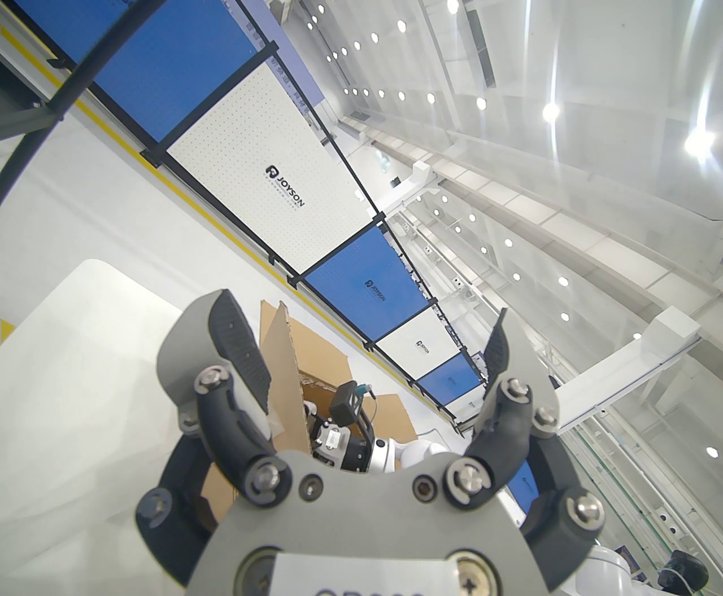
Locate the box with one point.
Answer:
(286, 372)

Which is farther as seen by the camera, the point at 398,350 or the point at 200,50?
the point at 398,350

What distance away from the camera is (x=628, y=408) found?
7618 millimetres

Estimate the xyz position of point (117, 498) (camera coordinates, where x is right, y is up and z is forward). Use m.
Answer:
(-0.300, -0.239, 0.294)

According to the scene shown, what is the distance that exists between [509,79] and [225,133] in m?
7.695

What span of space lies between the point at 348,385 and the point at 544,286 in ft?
32.110

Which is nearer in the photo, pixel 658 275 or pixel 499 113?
pixel 658 275

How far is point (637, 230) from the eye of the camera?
6354mm

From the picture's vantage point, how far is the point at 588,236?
283.01 inches

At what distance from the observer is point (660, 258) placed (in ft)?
20.078

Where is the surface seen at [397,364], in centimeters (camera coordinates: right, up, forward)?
(46.0, -104.3, 424.0)

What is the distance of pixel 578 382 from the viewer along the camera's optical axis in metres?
6.406

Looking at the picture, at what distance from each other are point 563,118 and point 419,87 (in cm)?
461.2

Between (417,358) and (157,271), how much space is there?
3618 mm

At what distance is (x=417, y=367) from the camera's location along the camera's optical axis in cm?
442.1

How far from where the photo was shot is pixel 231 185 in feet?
7.026

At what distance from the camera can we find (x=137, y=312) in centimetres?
46.3

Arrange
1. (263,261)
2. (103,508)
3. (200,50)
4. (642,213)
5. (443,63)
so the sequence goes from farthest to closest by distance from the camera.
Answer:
1. (443,63)
2. (642,213)
3. (263,261)
4. (200,50)
5. (103,508)
